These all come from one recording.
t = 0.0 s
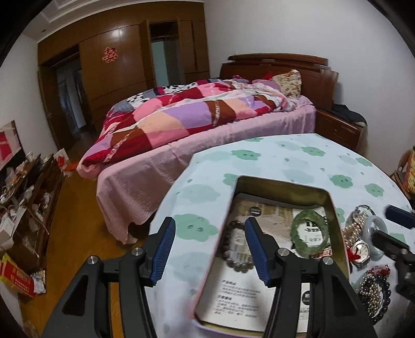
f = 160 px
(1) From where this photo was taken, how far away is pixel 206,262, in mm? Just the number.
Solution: 168
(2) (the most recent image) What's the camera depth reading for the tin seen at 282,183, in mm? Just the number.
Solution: 214
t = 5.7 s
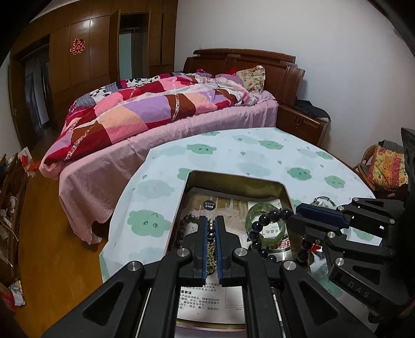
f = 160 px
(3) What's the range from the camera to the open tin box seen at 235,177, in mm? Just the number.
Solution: 234
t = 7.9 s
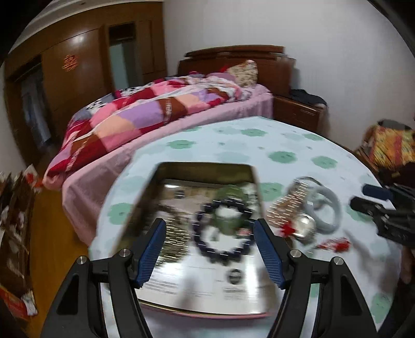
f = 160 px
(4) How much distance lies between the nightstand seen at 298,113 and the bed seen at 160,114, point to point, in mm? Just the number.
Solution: 1273
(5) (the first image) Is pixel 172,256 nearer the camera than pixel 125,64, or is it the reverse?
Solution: pixel 172,256
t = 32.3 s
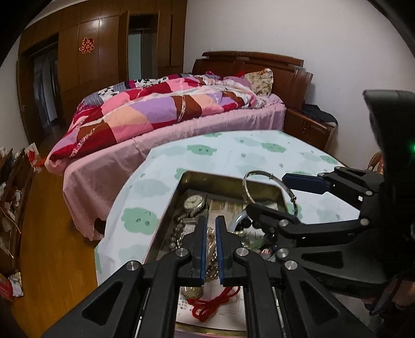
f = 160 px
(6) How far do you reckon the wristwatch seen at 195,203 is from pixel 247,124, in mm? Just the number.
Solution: 1063
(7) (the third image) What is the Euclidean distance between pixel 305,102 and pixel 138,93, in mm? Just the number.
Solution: 1517
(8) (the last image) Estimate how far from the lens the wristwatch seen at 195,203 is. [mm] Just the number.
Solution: 224
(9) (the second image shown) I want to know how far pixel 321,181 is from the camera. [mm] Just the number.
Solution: 304
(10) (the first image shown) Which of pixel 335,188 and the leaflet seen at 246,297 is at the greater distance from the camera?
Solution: pixel 335,188
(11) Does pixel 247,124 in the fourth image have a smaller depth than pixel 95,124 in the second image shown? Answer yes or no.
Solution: No.
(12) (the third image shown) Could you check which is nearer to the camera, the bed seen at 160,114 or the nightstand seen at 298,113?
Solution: bed
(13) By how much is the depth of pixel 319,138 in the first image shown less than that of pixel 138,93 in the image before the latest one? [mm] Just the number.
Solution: 587
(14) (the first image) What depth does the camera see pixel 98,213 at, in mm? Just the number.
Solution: 1064
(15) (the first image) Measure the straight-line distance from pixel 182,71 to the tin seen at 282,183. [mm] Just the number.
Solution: 3323
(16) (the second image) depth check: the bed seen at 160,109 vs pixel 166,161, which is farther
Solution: bed seen at 160,109
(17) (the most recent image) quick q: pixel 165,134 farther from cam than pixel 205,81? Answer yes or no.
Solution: No.
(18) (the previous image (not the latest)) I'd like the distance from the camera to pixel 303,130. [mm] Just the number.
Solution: 410
